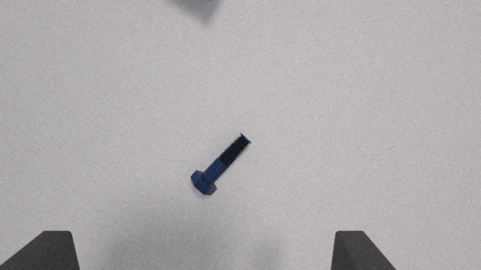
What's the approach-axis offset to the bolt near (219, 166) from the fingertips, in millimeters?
around 56 millimeters

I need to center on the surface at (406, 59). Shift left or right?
right

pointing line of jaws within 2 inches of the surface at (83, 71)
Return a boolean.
false

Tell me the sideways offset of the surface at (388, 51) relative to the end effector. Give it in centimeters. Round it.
9 centimeters to the right

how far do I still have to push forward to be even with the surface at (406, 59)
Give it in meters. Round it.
around 0.08 meters

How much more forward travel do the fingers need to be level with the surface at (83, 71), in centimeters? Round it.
around 7 centimeters

